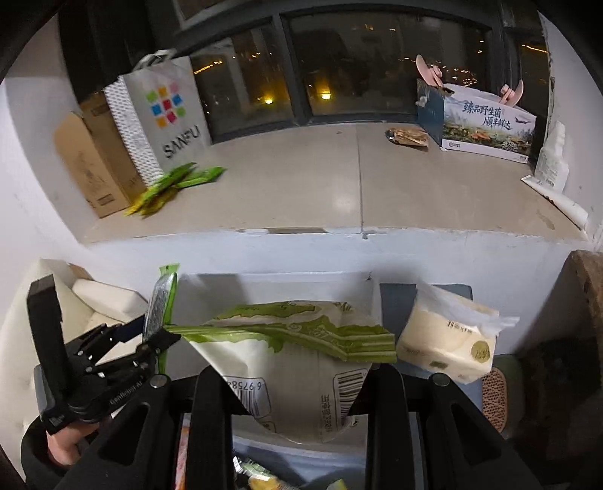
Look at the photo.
Looking at this photo, is the spot at pixel (245, 114) farther from the camera than the spot at pixel (257, 378)?
[a] Yes
[b] No
Answer: a
Is it the spot at pixel (355, 206) or the spot at pixel (102, 321) that's farther from the camera?
[a] the spot at pixel (355, 206)
[b] the spot at pixel (102, 321)
Answer: b
For this photo, is the spot at pixel (292, 67) or the spot at pixel (286, 326) closer to the camera?
[a] the spot at pixel (286, 326)
[b] the spot at pixel (292, 67)
Answer: a
